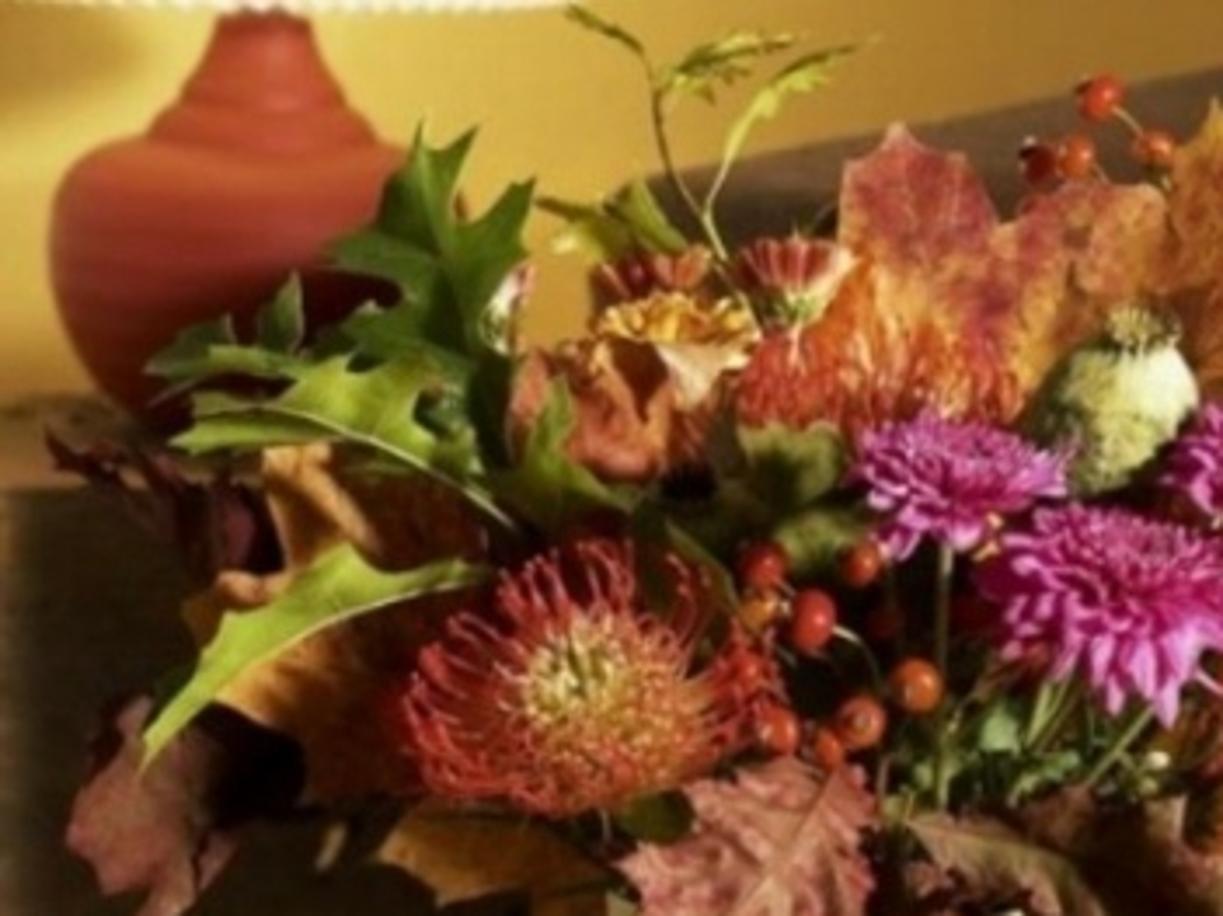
the green spiky seed pod at (1116,398) depth from viewpoint: 4.4 ft
the green spiky seed pod at (1116,398) span across: 0.1 ft
